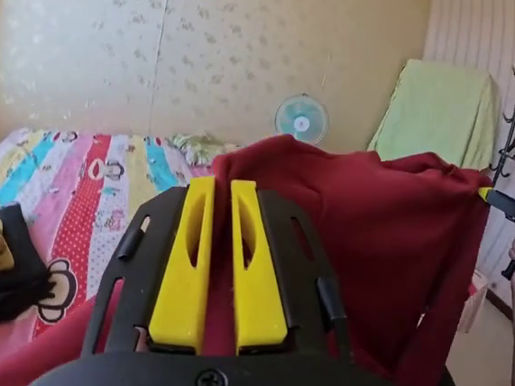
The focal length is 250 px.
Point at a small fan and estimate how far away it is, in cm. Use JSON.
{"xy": [301, 117], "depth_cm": 169.3}
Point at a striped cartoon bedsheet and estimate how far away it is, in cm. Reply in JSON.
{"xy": [76, 195], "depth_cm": 94.0}
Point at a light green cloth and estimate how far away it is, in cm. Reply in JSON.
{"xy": [440, 126], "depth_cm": 166.9}
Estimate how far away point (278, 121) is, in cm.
178.8
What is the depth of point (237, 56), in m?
1.705
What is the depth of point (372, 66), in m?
1.976
